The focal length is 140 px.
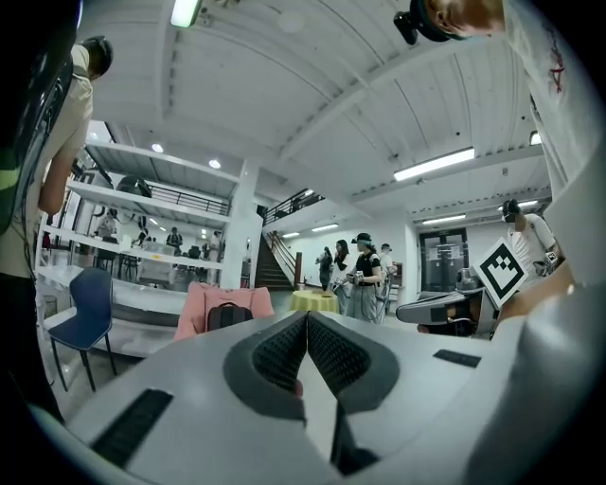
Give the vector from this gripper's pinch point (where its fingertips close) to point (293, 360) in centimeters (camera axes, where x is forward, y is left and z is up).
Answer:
(-2.9, 1.6, -2.9)

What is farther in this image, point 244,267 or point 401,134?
point 244,267

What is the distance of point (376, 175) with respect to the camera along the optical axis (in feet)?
8.14

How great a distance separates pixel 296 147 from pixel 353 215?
10.466 feet

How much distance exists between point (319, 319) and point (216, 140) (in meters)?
2.50

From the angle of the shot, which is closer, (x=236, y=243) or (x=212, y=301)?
(x=212, y=301)

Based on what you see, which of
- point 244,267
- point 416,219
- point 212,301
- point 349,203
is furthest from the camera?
point 416,219

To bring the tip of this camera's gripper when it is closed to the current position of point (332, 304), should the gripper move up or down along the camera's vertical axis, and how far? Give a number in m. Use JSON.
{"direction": "down", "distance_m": 0.723}

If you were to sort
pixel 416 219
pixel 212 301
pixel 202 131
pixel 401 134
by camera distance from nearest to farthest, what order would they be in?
1. pixel 212 301
2. pixel 401 134
3. pixel 202 131
4. pixel 416 219

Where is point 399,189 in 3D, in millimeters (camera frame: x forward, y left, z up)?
(2529, -1913, 1028)

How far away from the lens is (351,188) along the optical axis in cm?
304.3

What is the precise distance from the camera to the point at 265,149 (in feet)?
6.72

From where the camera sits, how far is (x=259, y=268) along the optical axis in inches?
154.41

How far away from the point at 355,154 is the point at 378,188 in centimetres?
110.9

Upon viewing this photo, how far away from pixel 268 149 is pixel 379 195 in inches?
94.29

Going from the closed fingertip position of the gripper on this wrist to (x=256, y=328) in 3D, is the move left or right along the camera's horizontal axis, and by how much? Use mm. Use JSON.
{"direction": "left", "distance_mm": 38}

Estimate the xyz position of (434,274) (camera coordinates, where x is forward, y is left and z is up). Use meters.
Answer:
(4.199, -4.801, -1.270)

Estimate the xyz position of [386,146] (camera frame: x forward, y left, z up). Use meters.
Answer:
(1.753, -1.224, 1.413)

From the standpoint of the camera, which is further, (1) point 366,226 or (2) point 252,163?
(1) point 366,226

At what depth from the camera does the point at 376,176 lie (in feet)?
8.24

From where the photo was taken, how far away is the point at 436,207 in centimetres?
311.9

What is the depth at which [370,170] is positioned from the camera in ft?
7.75

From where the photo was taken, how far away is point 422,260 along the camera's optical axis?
15.086 ft

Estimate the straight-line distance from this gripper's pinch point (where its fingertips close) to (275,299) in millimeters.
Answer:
3783

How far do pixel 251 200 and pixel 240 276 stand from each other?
992mm

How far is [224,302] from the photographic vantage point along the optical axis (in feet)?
3.11

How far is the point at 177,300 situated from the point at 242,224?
1.12 metres
